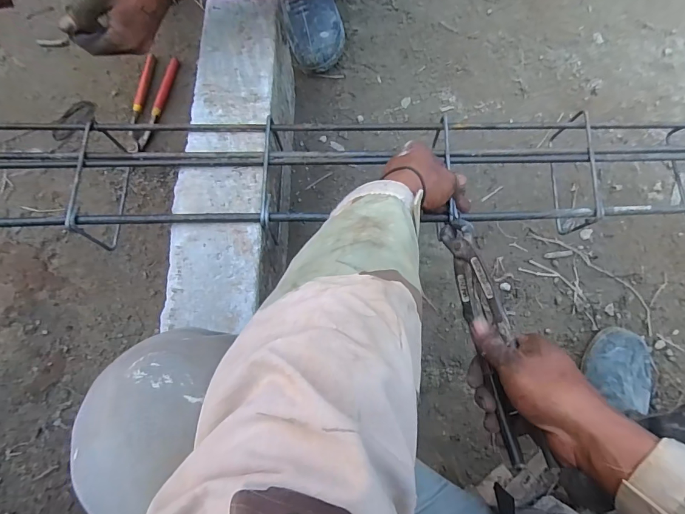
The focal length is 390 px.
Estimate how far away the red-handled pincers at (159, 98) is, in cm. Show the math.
Endpoints: (173, 57), (139, 151)
Physical size ≈ 18.2 cm
Size in pixels = √((173 − 139)² + (151 − 57)²) = 100 px
Depth = focal length × physical size ÷ size in pixels = 390 × 18.2 ÷ 100 = 71.0 cm
